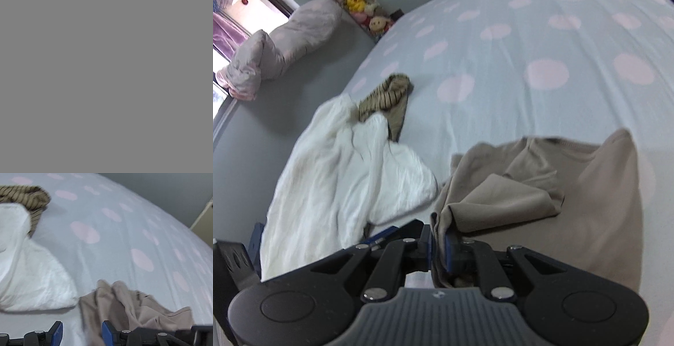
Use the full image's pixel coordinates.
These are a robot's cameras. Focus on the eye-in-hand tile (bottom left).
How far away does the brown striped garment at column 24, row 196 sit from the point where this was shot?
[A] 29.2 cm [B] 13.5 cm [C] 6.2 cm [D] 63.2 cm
A
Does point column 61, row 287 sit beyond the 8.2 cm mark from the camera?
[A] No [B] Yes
B
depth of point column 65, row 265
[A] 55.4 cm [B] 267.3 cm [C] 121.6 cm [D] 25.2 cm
D
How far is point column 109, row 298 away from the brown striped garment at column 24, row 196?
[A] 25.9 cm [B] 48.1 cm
A
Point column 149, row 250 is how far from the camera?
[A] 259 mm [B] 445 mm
B
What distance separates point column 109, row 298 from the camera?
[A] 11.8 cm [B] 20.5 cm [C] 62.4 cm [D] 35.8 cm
B
